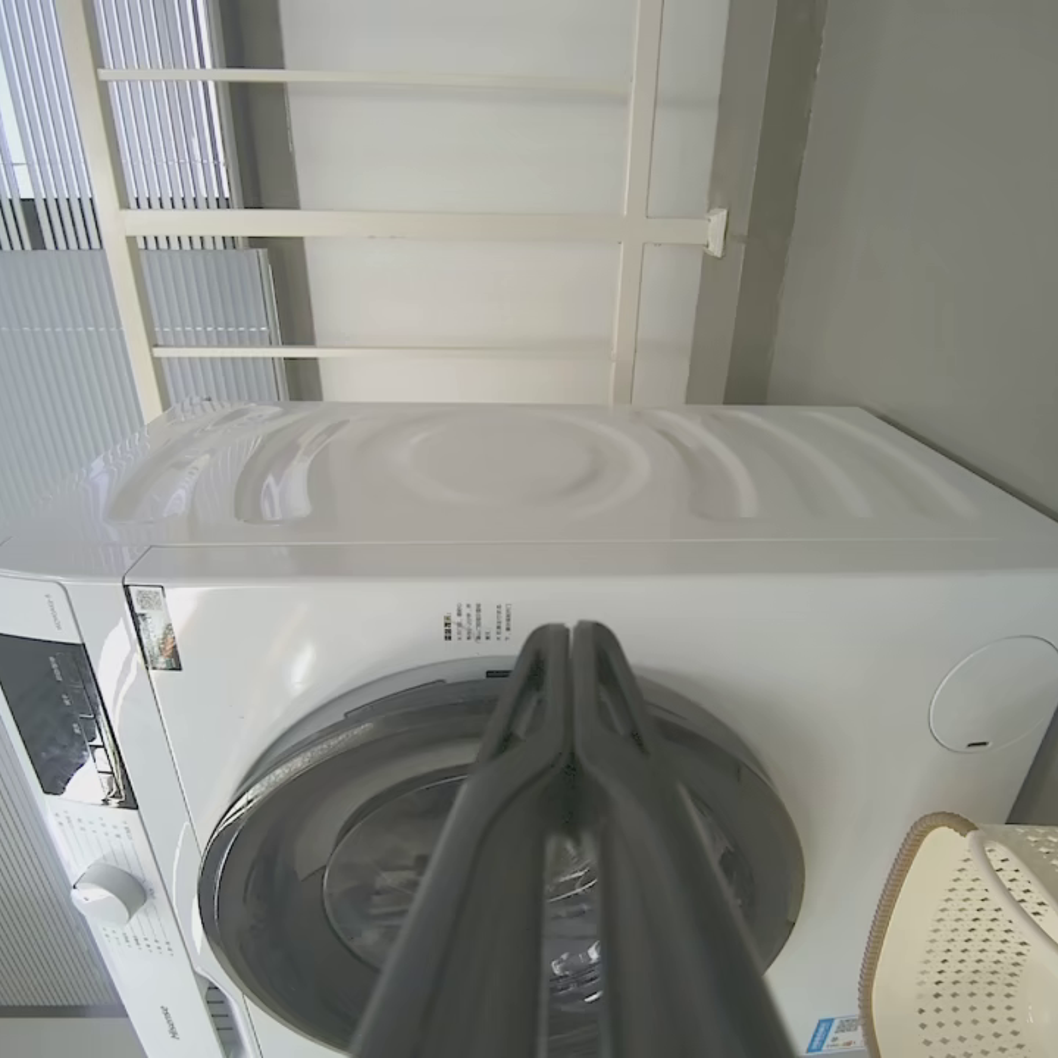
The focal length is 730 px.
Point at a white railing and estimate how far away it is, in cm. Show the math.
Position in the image: (631, 229)
Endpoints: (95, 209), (647, 190)
Span in pixels = sqrt((647 - 95)**2 + (209 - 190)**2) = 552 px
True span ~ 75.4 cm
Depth = focal length * true span / span in pixels = 730 * 75.4 / 552 = 99.7 cm
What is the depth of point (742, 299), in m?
1.09
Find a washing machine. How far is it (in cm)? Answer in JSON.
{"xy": [252, 612], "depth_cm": 44.9}
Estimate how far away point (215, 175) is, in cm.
103.7
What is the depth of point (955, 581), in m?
0.47
